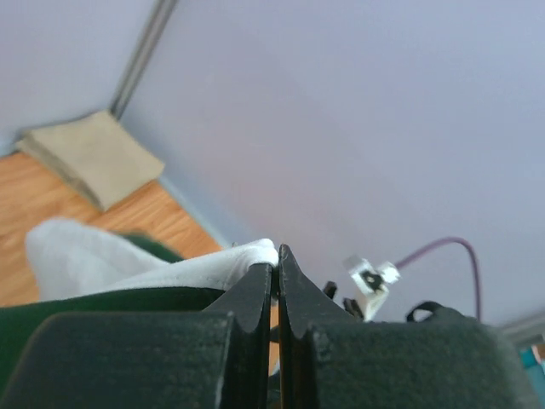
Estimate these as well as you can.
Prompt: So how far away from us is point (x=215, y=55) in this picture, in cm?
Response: 70.7

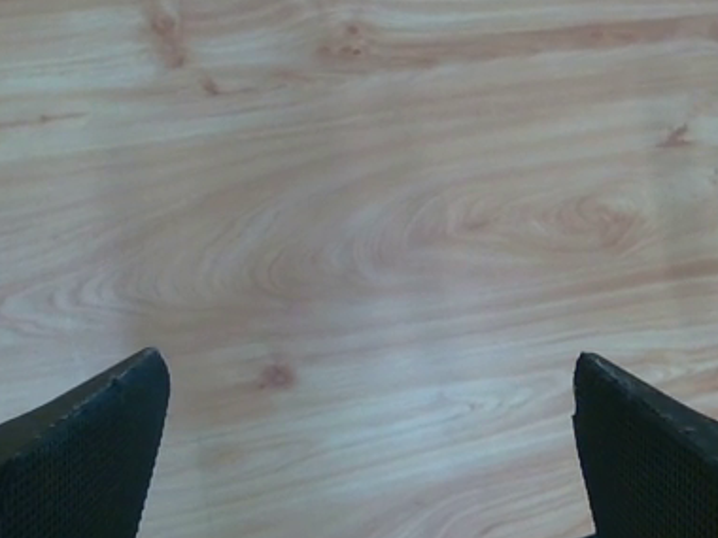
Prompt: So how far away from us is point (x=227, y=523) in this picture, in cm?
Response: 33.9

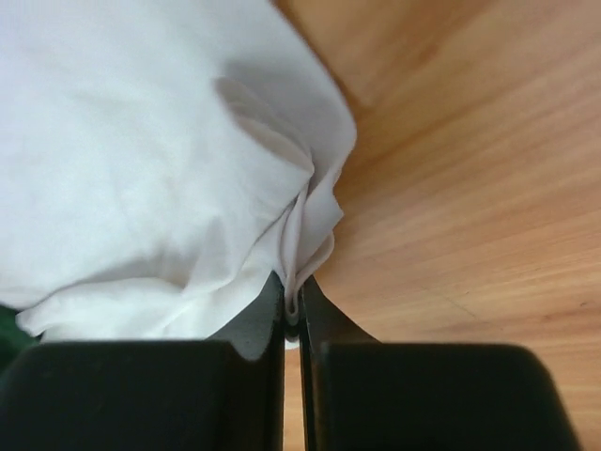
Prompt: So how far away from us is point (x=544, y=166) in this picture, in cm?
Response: 12.7

